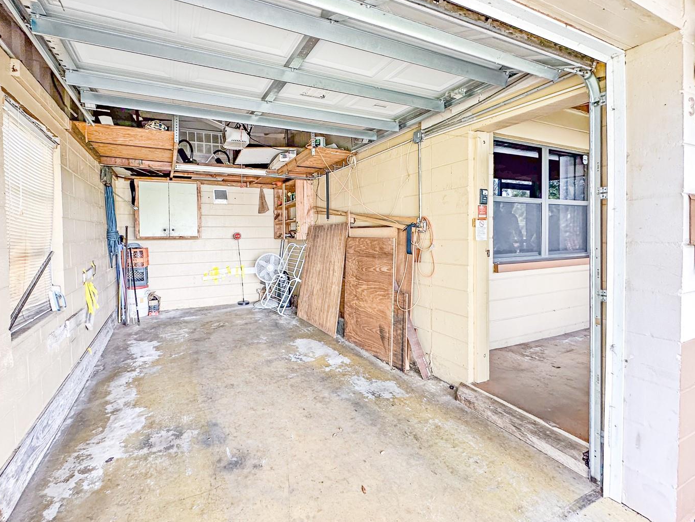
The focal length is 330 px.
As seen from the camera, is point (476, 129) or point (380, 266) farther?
point (380, 266)

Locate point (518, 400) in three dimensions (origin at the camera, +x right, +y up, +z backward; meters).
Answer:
(1.27, -1.04, -2.66)

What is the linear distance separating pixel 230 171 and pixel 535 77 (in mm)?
3967

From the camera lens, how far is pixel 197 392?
110 inches

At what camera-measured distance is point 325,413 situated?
8.34ft

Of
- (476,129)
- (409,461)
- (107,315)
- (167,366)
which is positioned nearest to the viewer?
(409,461)

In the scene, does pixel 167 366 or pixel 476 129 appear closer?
pixel 476 129

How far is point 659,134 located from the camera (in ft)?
5.15

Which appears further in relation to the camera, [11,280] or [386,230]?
[386,230]

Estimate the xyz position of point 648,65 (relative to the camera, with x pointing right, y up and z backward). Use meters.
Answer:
(1.37, 0.91, -1.58)

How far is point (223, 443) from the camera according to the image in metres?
2.16

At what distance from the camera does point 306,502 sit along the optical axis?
1743 mm

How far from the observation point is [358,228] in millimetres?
4274

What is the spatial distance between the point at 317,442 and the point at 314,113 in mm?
2682

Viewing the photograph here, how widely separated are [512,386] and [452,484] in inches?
49.8

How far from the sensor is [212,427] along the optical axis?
91.6 inches

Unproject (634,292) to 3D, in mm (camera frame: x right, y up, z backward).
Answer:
(1362, -144, -1704)

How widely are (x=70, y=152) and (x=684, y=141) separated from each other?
13.5 feet

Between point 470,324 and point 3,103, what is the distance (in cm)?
340

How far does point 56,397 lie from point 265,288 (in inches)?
165

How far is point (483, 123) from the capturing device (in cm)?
262

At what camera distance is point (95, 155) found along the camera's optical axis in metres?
3.55

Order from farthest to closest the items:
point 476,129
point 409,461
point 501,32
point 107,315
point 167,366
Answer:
point 107,315 → point 167,366 → point 476,129 → point 409,461 → point 501,32
